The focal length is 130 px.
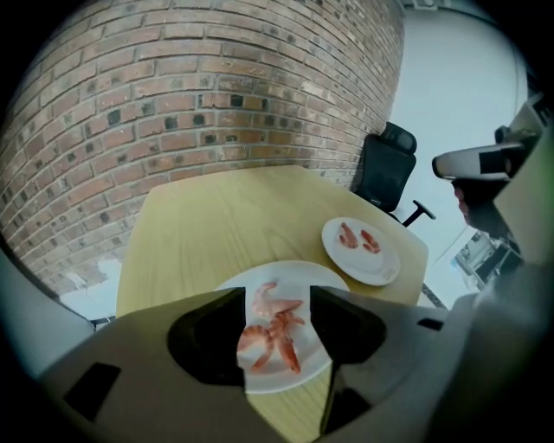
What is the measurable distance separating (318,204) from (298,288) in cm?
22.7

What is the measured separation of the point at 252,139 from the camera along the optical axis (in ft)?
1.424

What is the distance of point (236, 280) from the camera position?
139 millimetres

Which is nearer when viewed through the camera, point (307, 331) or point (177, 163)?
point (307, 331)

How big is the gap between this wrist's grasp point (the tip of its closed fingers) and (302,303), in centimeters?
5.0

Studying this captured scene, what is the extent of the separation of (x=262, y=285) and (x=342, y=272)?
0.380 ft

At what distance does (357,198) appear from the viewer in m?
0.384

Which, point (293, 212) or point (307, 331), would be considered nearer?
point (307, 331)

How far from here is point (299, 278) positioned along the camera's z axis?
0.156 metres

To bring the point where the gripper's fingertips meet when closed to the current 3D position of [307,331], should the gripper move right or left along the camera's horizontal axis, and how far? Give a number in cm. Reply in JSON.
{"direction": "right", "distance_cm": 2.2}

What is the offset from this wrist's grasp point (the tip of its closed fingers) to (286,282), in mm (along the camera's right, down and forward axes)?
(1, 20, 42)

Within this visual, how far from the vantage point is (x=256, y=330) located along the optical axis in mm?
107

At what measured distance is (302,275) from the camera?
0.157 metres

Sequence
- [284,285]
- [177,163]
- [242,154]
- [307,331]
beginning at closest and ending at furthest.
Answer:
[307,331] → [284,285] → [177,163] → [242,154]

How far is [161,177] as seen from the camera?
33.2cm

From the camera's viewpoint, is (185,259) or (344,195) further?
(344,195)

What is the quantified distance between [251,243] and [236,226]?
5.0 centimetres

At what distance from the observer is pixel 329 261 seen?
189 millimetres

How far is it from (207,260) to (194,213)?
130 millimetres

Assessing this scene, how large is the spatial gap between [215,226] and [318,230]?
0.192 m

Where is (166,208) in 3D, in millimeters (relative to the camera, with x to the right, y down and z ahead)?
(-262, -33, 247)

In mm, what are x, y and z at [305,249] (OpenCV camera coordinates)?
(42, 43, 204)

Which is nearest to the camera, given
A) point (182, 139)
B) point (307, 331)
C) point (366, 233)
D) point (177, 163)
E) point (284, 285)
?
point (307, 331)

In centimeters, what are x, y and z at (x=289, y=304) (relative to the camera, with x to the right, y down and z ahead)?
(1.2, 9.2, 13.1)

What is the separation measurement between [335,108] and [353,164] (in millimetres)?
509

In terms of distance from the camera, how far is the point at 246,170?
468mm

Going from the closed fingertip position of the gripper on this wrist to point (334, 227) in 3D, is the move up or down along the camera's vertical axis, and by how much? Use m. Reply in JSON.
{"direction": "up", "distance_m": 0.045}
